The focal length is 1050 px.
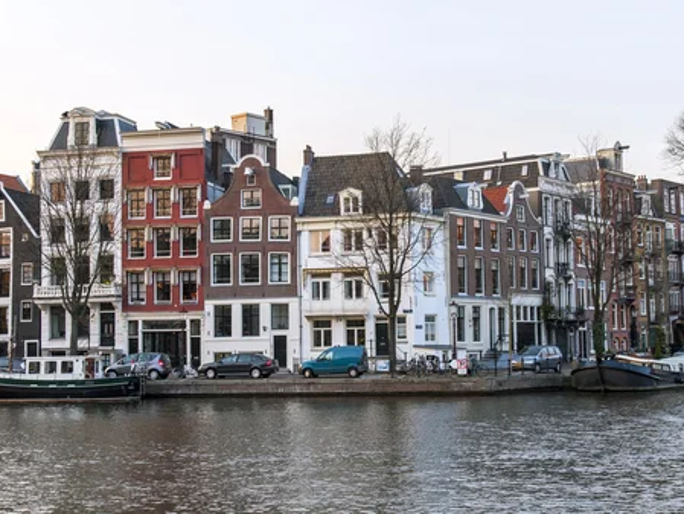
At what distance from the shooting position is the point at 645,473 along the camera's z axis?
25924mm

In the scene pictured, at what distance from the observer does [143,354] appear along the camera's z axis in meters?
62.3

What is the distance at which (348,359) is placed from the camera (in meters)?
58.9

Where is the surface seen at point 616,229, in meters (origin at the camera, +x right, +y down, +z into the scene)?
(18.41, -1.84, 70.32)

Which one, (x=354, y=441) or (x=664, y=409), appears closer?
(x=354, y=441)

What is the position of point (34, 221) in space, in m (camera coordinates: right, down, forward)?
(-22.22, -2.53, 76.84)

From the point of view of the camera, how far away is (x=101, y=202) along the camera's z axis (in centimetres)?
7312

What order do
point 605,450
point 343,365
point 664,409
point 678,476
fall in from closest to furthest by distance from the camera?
point 678,476 → point 605,450 → point 664,409 → point 343,365

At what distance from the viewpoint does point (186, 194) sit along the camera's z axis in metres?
73.5

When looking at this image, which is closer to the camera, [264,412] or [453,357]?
[264,412]

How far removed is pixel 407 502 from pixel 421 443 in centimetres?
1051

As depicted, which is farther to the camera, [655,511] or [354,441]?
[354,441]

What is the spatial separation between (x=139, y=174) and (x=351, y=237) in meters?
16.1

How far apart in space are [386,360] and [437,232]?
1101 cm

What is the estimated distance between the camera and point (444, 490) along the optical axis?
78.6 feet

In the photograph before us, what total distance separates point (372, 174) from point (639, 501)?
4503cm

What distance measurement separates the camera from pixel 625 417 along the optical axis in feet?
134

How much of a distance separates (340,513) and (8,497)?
8.03 m

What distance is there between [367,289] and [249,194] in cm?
1052

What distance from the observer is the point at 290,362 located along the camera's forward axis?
70.3 metres

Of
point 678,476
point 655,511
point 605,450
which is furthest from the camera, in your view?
point 605,450

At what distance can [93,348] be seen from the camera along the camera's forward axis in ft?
241

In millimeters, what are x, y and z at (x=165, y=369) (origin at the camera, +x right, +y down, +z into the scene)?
(-10180, 6498, 61093)
